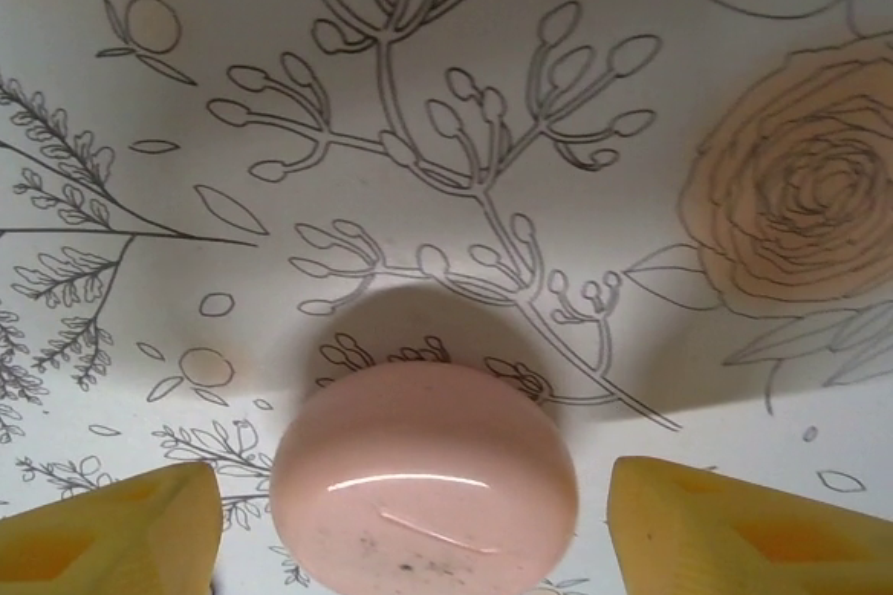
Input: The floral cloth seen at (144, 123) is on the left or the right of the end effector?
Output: Left
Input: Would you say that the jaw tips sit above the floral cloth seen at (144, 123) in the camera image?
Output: No
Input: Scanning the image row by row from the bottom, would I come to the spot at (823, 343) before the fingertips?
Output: No
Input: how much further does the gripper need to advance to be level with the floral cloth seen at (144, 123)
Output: Approx. 10 millimetres
